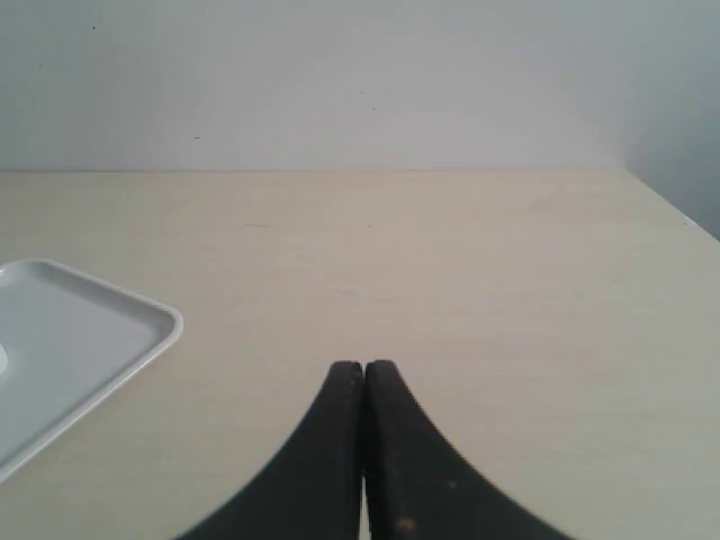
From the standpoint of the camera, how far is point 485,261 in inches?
20.55

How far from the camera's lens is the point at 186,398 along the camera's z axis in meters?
0.36

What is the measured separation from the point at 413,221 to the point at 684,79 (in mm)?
384

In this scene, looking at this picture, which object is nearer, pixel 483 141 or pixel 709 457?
pixel 709 457

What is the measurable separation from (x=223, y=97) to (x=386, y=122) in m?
0.19

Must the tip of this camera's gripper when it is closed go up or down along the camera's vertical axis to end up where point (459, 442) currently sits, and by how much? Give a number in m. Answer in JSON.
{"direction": "down", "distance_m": 0.085}

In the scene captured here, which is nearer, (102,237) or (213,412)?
(213,412)

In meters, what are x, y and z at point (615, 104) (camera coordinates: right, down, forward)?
(0.314, -0.176, 0.683)

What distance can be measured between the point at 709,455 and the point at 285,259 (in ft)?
1.15

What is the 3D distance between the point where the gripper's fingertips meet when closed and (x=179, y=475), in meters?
0.24

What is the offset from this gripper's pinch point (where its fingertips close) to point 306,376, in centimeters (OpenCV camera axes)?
(-3.7, 5.5, 26.3)

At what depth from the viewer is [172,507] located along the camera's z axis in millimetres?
296

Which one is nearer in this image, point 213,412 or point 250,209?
point 213,412

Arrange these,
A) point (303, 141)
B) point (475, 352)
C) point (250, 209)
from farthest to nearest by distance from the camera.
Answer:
point (303, 141)
point (250, 209)
point (475, 352)

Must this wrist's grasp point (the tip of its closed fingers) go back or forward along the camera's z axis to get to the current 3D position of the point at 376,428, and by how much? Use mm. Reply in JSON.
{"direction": "back", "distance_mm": 30}

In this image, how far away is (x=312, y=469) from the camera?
0.251 ft

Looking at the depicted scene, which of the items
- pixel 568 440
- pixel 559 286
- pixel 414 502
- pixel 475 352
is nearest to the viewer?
pixel 414 502

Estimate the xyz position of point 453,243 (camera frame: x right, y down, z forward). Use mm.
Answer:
(95, -4, 550)

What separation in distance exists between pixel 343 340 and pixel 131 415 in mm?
152

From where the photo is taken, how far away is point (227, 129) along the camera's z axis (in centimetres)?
66.7

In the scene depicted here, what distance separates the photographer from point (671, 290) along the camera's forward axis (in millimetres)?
491

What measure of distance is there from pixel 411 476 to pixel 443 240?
487 millimetres

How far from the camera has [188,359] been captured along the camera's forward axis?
394mm

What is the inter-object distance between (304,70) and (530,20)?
0.26 meters

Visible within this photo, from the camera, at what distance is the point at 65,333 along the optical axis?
1.358ft

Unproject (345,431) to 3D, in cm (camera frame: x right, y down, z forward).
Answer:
(-0.2, 2.9, 8.7)

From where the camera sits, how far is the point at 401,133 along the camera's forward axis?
2.246ft
